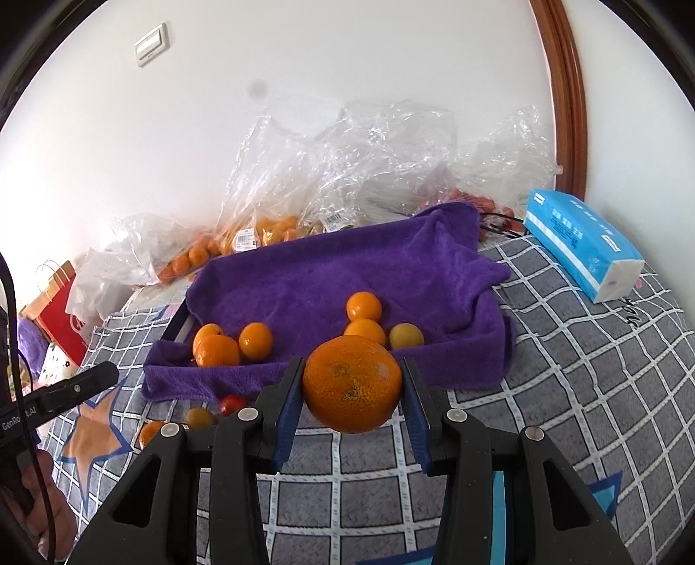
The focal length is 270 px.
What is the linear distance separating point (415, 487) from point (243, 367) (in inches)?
5.85

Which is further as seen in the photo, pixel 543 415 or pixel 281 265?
pixel 281 265

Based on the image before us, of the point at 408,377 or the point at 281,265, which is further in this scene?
the point at 281,265

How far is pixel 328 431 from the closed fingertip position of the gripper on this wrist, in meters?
0.078

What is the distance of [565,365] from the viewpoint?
15.6 centimetres

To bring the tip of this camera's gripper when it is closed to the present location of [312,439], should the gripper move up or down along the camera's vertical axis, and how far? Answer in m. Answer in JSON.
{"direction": "down", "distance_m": 0.066}

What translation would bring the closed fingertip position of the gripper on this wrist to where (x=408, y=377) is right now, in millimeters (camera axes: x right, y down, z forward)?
(21, -5, -30)

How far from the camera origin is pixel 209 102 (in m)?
0.349

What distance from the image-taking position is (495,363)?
16.3 centimetres

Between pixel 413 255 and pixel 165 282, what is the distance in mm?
441

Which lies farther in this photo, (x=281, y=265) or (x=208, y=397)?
(x=281, y=265)

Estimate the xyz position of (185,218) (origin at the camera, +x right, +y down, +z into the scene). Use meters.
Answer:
(-0.370, -0.170, 0.489)

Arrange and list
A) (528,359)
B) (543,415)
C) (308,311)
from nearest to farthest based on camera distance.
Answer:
(543,415)
(528,359)
(308,311)

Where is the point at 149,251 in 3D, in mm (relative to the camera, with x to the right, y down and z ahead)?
(-332, -72, 339)

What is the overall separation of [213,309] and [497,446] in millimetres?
337

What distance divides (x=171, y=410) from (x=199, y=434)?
0.648 ft

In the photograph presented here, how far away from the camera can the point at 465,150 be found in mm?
394

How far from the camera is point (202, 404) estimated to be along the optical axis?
20.6 centimetres

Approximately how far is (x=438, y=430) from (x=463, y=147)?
1.567ft

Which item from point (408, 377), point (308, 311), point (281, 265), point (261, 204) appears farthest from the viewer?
point (261, 204)

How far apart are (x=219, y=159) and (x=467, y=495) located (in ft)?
1.851

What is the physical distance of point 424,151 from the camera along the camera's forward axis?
282 mm

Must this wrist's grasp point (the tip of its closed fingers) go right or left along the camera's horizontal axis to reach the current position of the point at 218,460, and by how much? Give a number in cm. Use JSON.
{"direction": "left", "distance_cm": 3.6}

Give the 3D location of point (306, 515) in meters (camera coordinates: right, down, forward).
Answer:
(-0.029, 0.136, 0.123)

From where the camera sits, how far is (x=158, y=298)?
38.8 cm

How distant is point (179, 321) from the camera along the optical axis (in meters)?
0.275

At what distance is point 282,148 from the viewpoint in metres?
0.368
